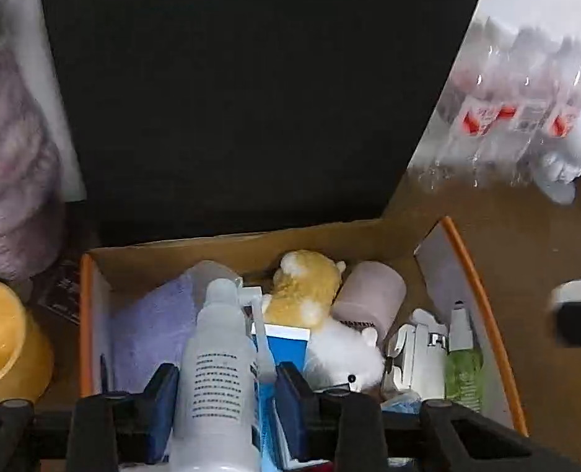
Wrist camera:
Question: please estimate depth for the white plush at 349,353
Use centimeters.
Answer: 36.4 centimeters

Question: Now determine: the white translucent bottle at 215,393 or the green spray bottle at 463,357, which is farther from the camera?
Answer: the green spray bottle

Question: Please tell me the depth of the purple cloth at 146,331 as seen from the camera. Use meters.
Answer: 0.351 meters

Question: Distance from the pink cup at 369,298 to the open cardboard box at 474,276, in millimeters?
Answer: 102 millimeters

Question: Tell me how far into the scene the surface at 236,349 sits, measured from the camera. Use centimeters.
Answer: 15.6 centimeters

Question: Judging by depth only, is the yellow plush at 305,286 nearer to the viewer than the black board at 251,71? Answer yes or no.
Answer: no

